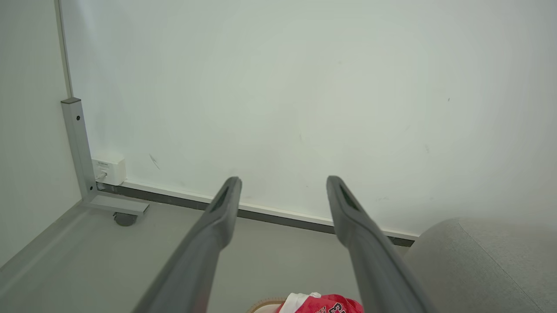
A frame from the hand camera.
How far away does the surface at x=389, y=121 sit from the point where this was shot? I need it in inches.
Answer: 25.9 in, roughly.
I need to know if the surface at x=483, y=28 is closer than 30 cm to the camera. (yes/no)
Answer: No
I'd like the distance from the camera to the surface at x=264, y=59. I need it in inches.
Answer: That's 22.9 in.
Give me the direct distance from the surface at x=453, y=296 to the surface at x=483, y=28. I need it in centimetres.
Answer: That's roughly 69.3 cm.
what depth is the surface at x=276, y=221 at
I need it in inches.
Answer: It's about 33.0 in away.
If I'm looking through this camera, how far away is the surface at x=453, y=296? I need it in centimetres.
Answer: Somewhere near 47.0 cm.
